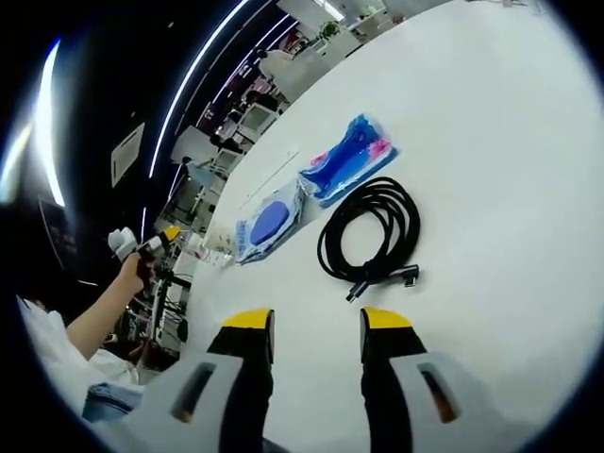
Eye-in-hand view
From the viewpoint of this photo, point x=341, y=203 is 252mm away.
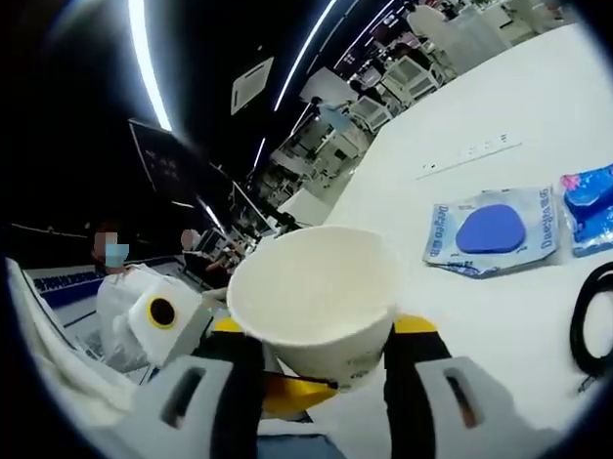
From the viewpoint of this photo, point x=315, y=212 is 2252mm away.
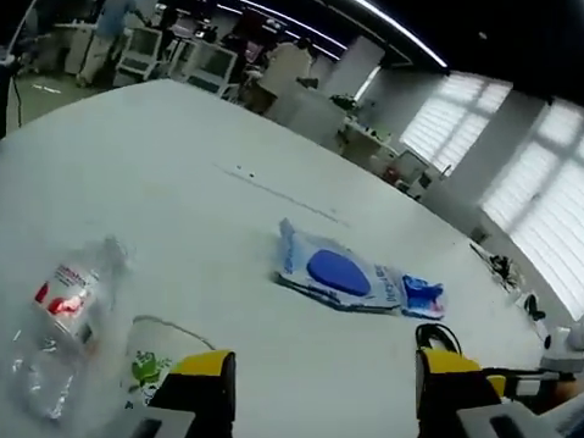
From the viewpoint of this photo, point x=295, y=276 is 325mm away.
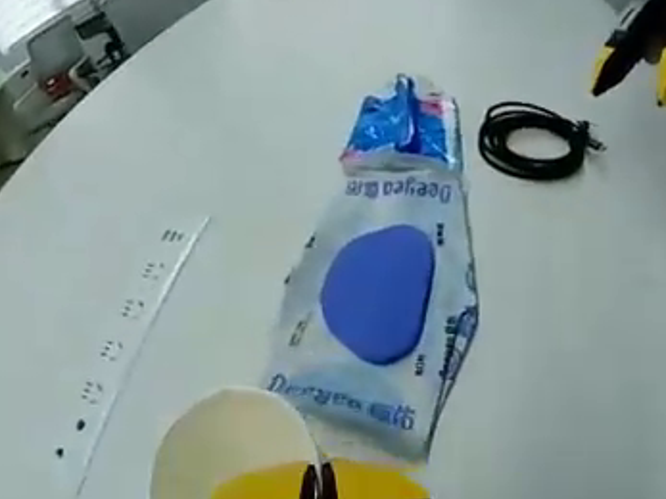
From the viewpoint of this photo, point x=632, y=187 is 298mm away.
